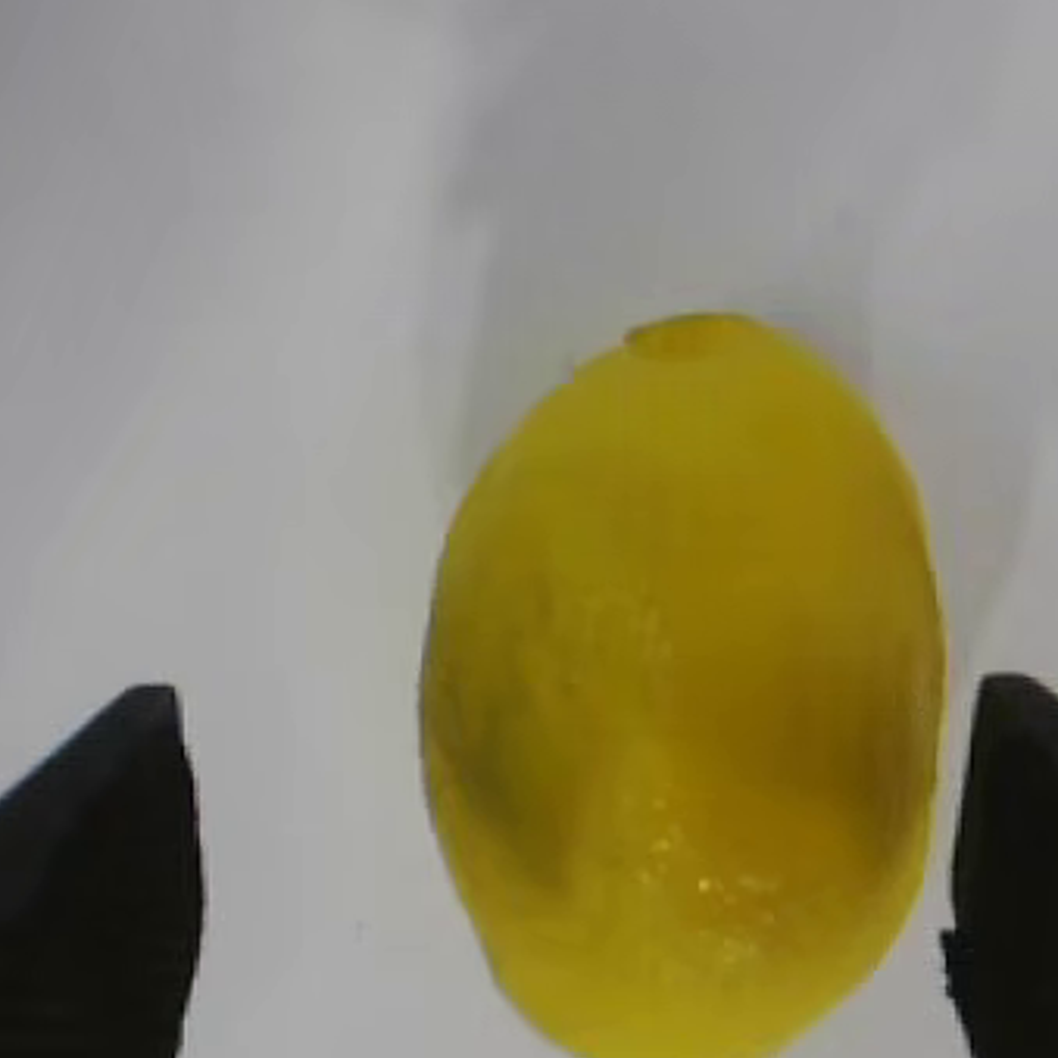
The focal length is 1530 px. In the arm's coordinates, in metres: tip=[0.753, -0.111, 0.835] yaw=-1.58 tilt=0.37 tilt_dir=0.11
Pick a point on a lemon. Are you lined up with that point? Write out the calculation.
Lemon: pixel (685, 691)
Spot straight below the gripper: (566, 786)
Gap right in the image ~ 0.009 m
Gap up in the image ~ 0.009 m
Image right, in the arm's axes = (cos(yaw), sin(yaw)) = (cos(-1.58), sin(-1.58)) = (-0.009, -1.000)
Image up, in the arm's axes = (-sin(yaw), cos(yaw)) = (1.000, -0.009)
Move = gap right * image right + gap up * image up = 0.009 * (-0.009, -1.000) + 0.009 * (1.000, -0.009) = (0.009, -0.009) m
Target = tip + move = (0.753, -0.111) + (0.009, -0.009) = (0.762, -0.120) m
Length of the move = sqrt(0.009**2 + (-0.009)**2) = 0.013 m
Lined up (within 0.02 m)? 0.013 < 0.02, so yes
